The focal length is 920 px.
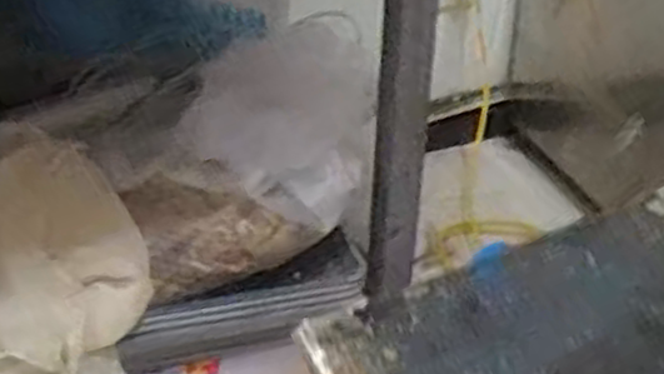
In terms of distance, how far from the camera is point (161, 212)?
79.9 centimetres

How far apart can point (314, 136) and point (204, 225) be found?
125mm

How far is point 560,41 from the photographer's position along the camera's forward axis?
1648 millimetres

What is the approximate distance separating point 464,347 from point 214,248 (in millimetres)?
566

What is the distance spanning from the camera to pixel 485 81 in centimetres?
162.3

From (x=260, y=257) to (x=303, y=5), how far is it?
435 millimetres

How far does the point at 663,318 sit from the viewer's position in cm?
27.7

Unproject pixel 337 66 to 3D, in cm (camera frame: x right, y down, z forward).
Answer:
(0.5, -11.6, 88.9)

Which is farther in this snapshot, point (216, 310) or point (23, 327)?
point (216, 310)

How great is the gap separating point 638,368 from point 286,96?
55.6cm

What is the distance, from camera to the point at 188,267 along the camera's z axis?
0.816 meters

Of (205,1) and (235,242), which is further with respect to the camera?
(205,1)

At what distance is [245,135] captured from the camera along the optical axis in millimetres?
797

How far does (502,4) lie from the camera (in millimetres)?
1585

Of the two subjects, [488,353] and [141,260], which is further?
[141,260]

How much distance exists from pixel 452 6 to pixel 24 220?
953 millimetres

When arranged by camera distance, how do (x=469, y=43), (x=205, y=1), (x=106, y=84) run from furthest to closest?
(x=469, y=43)
(x=205, y=1)
(x=106, y=84)

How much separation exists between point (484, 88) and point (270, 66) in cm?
89.2

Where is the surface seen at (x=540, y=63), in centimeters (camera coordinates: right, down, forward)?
(37.4, -22.2, 164.5)

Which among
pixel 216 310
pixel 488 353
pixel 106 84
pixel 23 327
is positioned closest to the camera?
pixel 488 353

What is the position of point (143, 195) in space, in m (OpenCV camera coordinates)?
(-0.164, 0.008, 0.798)

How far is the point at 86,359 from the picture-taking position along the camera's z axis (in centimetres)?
75.1

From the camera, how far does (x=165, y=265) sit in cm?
81.2
